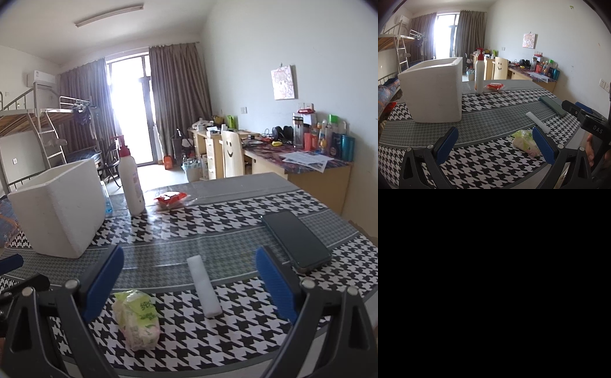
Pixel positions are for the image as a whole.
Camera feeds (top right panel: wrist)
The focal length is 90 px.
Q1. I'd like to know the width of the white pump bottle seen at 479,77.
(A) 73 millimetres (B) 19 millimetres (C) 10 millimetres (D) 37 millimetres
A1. D

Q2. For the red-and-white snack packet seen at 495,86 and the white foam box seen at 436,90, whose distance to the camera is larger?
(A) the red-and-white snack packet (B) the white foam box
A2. A

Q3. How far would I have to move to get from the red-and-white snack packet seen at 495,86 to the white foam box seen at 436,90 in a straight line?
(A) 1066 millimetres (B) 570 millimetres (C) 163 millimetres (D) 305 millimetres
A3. D

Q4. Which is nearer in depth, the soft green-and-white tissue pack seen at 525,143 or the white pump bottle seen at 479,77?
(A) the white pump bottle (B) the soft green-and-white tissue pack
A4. B

